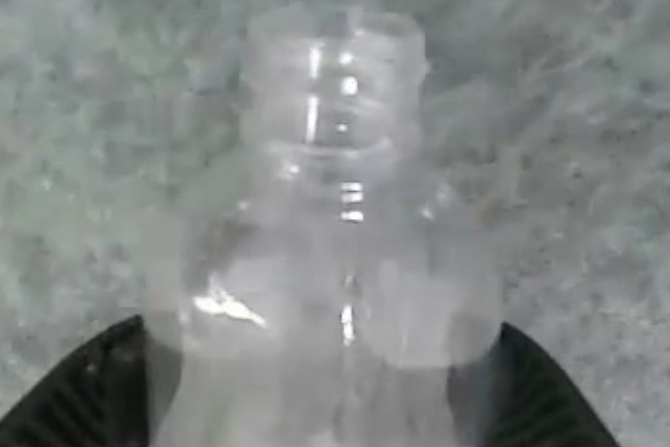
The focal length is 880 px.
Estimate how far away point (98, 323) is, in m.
0.133
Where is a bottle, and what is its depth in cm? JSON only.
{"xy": [325, 294], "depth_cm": 11.7}
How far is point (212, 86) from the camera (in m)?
0.117
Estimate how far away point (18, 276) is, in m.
0.130
